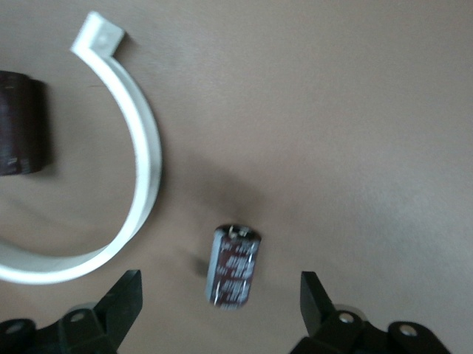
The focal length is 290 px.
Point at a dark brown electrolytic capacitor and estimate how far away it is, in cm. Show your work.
Position in the image: (20, 153)
Edge pixels: (21, 74), (21, 173)
Apparent size = 173 - 74 = 99 px
Actual size ≈ 6.0 cm
Depth = focal length · actual size / apparent size = 290 · 6.0 / 99 = 17.6 cm
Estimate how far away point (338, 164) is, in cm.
18.7
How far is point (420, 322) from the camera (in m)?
0.205
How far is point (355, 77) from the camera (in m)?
0.176
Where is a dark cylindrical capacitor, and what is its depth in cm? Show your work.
Position in the image: (237, 243)
Edge pixels: (225, 308), (239, 225)
Apparent size = √((239 - 225)² + (308 - 225)²) = 84 px
Actual size ≈ 5.4 cm
Depth = focal length · actual size / apparent size = 290 · 5.4 / 84 = 18.6 cm
